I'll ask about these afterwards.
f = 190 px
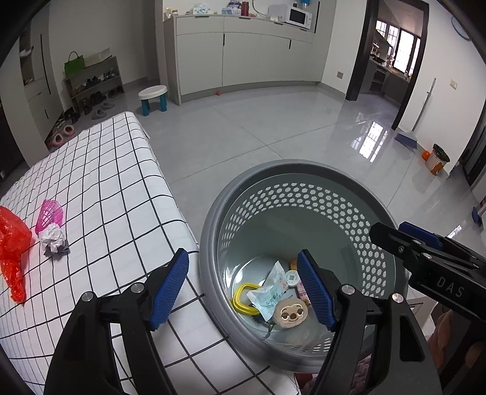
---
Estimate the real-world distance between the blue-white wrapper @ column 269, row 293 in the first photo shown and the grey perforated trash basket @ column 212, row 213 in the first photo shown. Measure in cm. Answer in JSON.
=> {"answer_cm": 21.8}
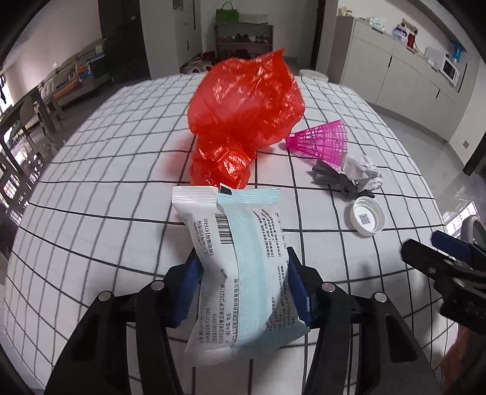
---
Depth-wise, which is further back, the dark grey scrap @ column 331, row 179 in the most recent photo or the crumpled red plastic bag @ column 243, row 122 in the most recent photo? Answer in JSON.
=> {"answer": "dark grey scrap"}
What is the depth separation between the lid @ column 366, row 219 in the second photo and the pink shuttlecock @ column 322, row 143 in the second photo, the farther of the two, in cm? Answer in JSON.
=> {"answer_cm": 2.7}
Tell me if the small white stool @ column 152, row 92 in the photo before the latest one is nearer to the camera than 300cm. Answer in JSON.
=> {"answer": true}
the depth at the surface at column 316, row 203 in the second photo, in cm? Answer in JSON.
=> {"answer_cm": 16.8}
